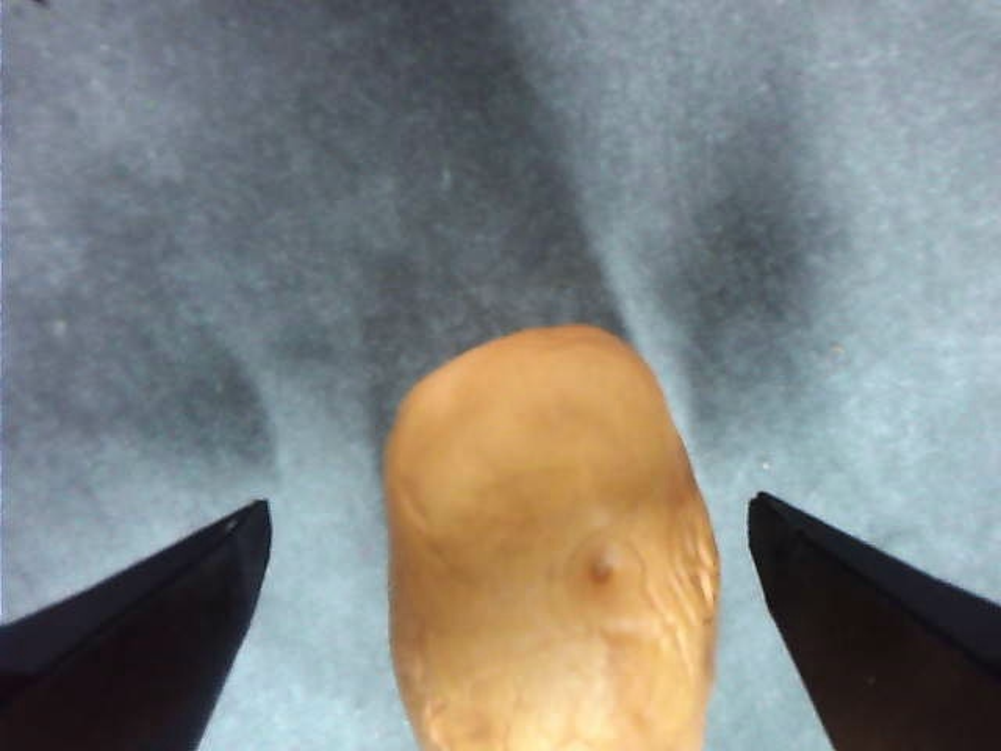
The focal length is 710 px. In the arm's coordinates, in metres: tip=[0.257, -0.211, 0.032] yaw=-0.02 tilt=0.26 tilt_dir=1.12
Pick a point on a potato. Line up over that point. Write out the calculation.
Potato: pixel (554, 570)
Going straight down, the gripper lands at: (511, 520)
Offset right in the image: about 0.003 m
Offset up in the image: about 0.004 m
Image right, in the arm's axes = (cos(yaw), sin(yaw)) = (cos(-0.02), sin(-0.02)) = (1.000, -0.020)
Image up, in the arm's axes = (-sin(yaw), cos(yaw)) = (0.020, 1.000)
Move = offset right * image right + offset up * image up = 0.003 * (1.000, -0.020) + 0.004 * (0.020, 1.000) = (0.003, 0.004) m
New position = tip + move = (0.257, -0.211) + (0.003, 0.004) = (0.260, -0.207) m
Distance to move = sqrt(0.003^2 + 0.004^2) = 0.005 m
Already lined up (within 0.02 m)? 0.005 < 0.02, so yes
